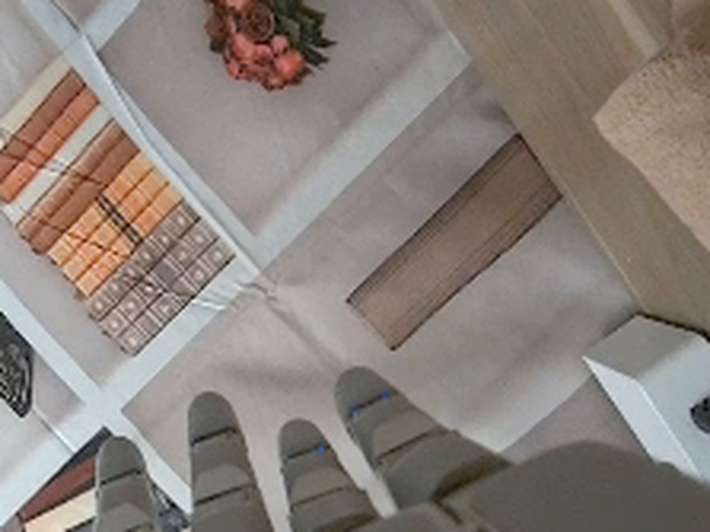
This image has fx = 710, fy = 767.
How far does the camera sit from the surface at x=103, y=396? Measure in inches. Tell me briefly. The depth is 20.2 in.
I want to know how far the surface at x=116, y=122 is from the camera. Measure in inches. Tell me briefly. I'd say 19.9 in.
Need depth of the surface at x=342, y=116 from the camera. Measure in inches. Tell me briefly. It's roughly 21.1 in from the lens.
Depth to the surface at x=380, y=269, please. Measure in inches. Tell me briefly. Somewhere near 21.6 in.
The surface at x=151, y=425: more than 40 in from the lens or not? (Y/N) N.
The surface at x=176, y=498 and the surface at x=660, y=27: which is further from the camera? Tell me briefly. I think the surface at x=176, y=498.
